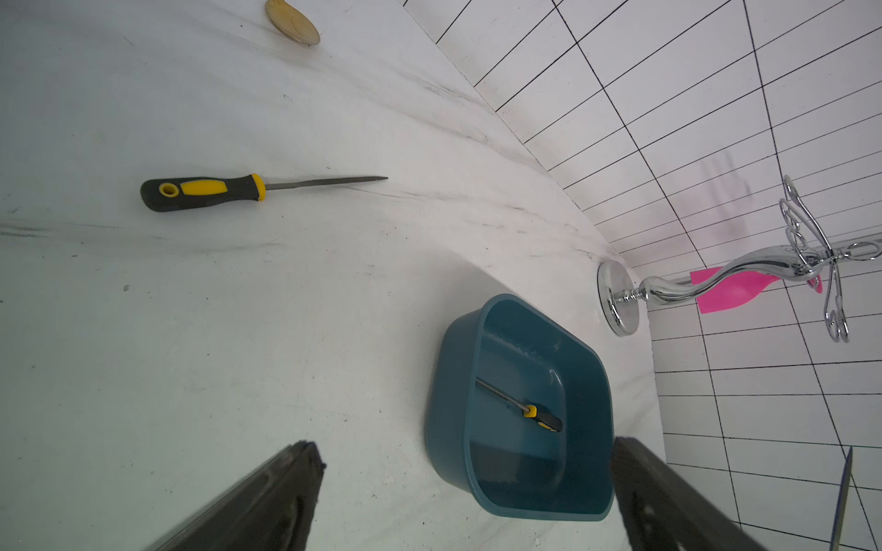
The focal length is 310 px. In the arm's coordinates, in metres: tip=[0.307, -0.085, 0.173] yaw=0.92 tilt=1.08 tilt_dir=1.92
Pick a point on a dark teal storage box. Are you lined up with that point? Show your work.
Dark teal storage box: at (531, 471)
Where the gripper would land if lowered vertically: (282, 427)
Gap right in the picture ≈ 0.271 m
Gap up in the picture ≈ -0.055 m
Picture right, in the arm's axes = (cos(yaw), sin(yaw)) = (cos(0.92), sin(0.92)) = (0.606, 0.796)
Picture up, in the arm's axes = (-sin(yaw), cos(yaw)) = (-0.796, 0.606)
Move = gap right * picture right + gap up * picture up = 0.271 * (0.606, 0.796) + (-0.055) * (-0.796, 0.606) = (0.208, 0.182) m
Target = tip + move = (0.307, -0.085) + (0.208, 0.182) = (0.515, 0.097) m
Distance to move = sqrt(0.208^2 + 0.182^2) = 0.276 m
Lined up (within 0.02 m)? 0.276 >= 0.02, so no
